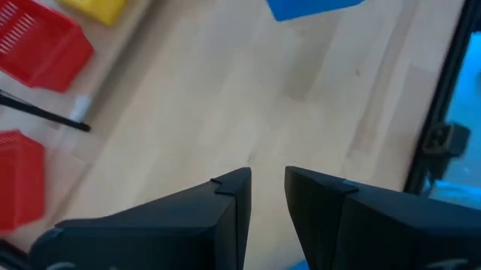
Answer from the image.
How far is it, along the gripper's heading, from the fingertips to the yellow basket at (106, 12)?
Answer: 34.6 cm.
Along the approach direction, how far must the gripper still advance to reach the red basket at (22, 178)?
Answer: 22.8 cm.
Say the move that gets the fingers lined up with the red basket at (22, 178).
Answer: Left by 34.9 cm, down by 13.2 cm.
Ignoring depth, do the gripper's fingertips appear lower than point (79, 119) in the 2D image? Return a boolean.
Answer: True.
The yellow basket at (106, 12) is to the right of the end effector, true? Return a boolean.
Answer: False
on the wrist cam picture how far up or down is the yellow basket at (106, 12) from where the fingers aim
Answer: Up by 11.3 cm.
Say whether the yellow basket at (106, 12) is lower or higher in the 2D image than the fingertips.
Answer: Higher.
